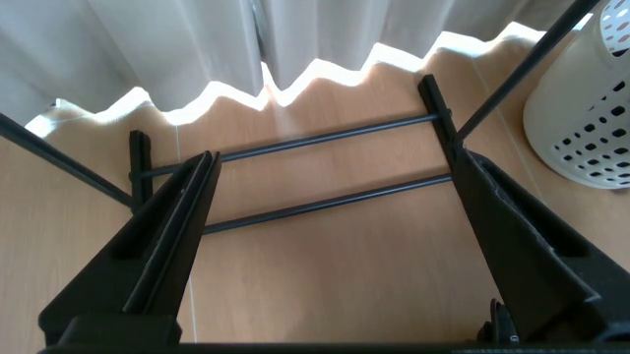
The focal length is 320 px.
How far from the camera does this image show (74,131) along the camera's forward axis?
836mm

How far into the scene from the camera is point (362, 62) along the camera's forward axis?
0.839 meters

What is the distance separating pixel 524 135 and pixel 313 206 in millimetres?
574

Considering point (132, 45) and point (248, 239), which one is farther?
point (248, 239)

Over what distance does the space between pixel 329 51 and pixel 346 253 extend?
500 millimetres

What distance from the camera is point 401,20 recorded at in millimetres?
788

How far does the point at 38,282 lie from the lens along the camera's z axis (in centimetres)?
70.3

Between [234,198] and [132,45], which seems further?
[234,198]

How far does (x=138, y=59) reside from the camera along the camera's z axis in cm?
64.5

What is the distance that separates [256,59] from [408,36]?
0.393m

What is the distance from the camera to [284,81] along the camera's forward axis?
2.665 ft

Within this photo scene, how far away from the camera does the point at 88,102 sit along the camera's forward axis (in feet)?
2.547

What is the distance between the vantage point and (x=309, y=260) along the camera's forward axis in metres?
0.717

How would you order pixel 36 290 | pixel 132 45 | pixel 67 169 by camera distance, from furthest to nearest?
pixel 36 290 > pixel 132 45 > pixel 67 169

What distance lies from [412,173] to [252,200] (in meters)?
0.393

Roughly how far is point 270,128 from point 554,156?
2.256 feet

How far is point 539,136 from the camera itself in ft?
2.514

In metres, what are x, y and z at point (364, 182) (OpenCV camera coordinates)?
(0.126, 0.015, 0.782)

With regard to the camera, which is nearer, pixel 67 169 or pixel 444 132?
pixel 67 169

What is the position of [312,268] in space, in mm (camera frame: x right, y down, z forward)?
(0, 204, 711)

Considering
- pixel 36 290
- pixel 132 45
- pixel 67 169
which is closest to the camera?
pixel 67 169

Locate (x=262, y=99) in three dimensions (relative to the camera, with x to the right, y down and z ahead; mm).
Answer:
(-134, -205, 868)

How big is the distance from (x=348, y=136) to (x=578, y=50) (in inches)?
19.45
